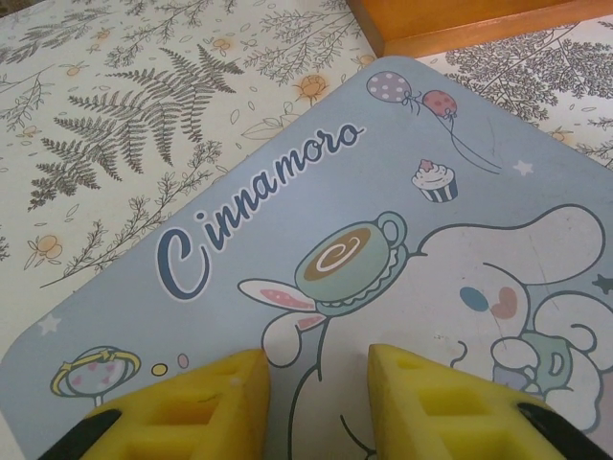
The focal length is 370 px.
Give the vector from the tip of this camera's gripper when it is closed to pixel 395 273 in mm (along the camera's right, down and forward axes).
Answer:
(22, -22, 12)

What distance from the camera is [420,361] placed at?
3.18 inches

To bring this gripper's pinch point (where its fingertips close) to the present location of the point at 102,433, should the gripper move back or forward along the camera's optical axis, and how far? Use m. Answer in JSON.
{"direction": "back", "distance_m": 0.035}

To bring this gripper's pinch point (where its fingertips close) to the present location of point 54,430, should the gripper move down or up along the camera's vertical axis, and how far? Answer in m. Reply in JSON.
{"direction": "down", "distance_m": 0.018}

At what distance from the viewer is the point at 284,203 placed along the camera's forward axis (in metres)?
0.118

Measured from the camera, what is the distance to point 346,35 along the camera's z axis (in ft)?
0.889

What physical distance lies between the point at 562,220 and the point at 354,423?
0.275 ft

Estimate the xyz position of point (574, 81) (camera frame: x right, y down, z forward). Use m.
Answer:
(0.172, -0.097, 0.240)

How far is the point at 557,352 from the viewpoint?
94 mm

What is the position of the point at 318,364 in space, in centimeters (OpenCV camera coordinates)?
(0.2, 3.5, 9.6)

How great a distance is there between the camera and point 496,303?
101 mm

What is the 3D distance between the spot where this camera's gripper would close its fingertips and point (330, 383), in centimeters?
0.6

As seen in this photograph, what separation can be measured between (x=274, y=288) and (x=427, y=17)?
234 mm

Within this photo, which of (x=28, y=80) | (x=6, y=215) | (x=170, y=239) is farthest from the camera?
(x=28, y=80)

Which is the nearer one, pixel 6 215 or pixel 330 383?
pixel 330 383

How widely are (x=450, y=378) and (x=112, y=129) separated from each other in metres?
0.244

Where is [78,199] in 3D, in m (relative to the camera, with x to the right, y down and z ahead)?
(-0.133, -0.018, 0.213)

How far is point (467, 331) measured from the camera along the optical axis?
97 millimetres

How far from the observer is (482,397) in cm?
6.6

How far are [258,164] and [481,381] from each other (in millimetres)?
90

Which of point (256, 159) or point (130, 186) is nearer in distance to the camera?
point (256, 159)

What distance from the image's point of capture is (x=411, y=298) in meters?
0.102

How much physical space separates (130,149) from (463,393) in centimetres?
22.6

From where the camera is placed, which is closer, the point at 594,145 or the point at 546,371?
the point at 546,371

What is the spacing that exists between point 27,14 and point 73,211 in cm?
21.0

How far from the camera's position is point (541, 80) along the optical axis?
0.242 m

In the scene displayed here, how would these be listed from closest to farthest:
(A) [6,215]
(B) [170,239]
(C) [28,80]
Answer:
(B) [170,239]
(A) [6,215]
(C) [28,80]
